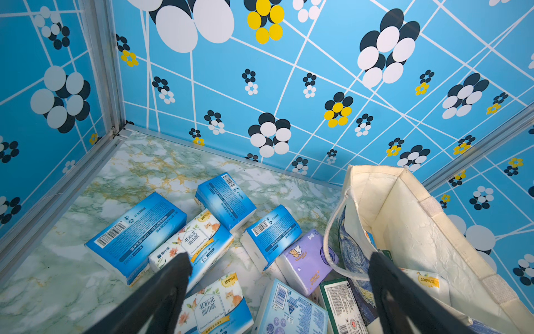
What is the forward (approach-axis) distance from the jaw tips to the lilac pack? In cm, please. 22.8 cm.
The lilac pack relative to the end effector axis, up/down, as seen from the wrist camera? In cm, please. 33.0 cm down.
need to line the fingers up with the lilac pack, which way, left or right? Right.
